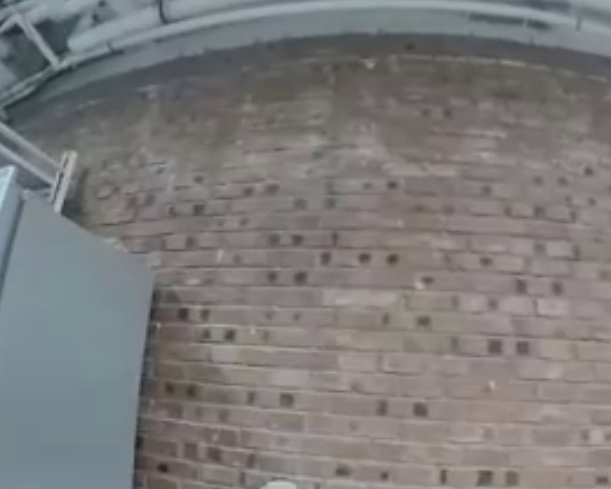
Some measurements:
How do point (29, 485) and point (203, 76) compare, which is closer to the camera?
point (29, 485)
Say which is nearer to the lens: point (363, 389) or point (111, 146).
point (363, 389)
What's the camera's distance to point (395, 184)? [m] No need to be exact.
approx. 1.1 meters
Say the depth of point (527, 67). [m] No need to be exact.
approx. 1.2 meters
